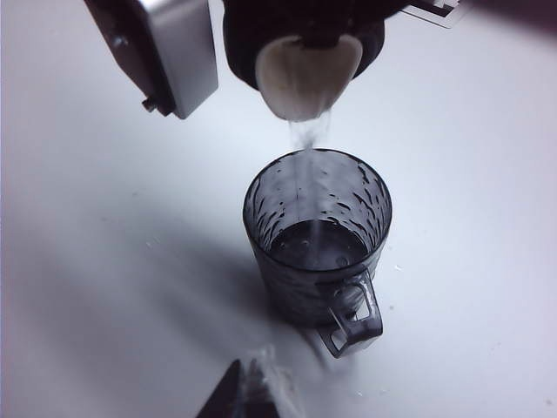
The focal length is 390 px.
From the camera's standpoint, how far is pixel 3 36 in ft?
1.60

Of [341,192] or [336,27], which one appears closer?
[336,27]

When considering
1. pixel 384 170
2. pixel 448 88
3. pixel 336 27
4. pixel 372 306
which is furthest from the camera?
pixel 448 88

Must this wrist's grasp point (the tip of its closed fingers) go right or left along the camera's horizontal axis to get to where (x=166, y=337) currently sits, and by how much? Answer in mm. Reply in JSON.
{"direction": "left", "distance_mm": 71}

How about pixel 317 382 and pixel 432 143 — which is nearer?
pixel 317 382

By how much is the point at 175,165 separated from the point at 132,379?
6.94 inches

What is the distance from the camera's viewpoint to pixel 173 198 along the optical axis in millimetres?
334

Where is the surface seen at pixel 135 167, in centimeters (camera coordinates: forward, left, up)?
(35.5, 13.3, 3.6)

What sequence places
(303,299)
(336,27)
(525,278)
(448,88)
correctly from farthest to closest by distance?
1. (448,88)
2. (525,278)
3. (303,299)
4. (336,27)

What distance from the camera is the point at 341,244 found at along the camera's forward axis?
27.4 cm

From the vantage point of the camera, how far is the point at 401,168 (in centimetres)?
33.3

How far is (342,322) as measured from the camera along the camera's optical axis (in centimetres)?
18.8

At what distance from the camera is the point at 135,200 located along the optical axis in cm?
33.5

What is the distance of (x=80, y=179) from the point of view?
1.156ft

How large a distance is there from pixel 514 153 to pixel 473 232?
0.294ft

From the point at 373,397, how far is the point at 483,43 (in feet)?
1.20

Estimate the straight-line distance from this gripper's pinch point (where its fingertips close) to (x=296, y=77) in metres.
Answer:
0.10

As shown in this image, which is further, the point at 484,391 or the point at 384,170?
the point at 384,170

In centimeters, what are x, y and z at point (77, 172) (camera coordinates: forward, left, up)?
(35.7, 18.4, 3.1)

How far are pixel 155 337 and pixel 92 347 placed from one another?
0.141 feet

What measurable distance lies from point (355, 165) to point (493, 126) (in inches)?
7.90

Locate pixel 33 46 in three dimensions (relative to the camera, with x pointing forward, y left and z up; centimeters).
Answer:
(46.9, 29.6, 19.1)

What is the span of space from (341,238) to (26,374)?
23.1 centimetres

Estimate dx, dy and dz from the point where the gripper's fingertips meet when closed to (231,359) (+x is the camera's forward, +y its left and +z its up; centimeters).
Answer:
(16.4, 2.5, -6.2)

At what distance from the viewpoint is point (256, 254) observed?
0.21 meters

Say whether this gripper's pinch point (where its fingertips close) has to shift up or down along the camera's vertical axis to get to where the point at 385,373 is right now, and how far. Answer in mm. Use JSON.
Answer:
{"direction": "down", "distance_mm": 66}

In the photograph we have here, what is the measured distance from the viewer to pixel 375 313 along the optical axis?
188 mm
